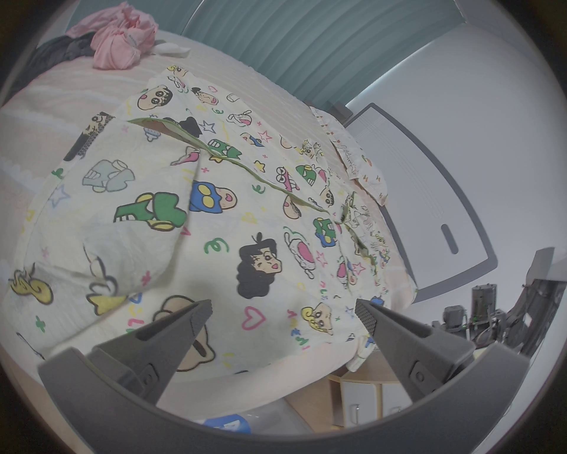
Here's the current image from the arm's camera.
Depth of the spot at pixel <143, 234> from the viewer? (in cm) 7.5 centimetres.
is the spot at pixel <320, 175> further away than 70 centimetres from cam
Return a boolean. False
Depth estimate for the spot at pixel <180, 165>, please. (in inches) 4.6 inches.
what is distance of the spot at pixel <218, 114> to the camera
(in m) 0.211 metres.
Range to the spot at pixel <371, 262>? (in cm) 29.8 centimetres.
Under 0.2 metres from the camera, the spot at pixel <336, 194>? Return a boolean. False
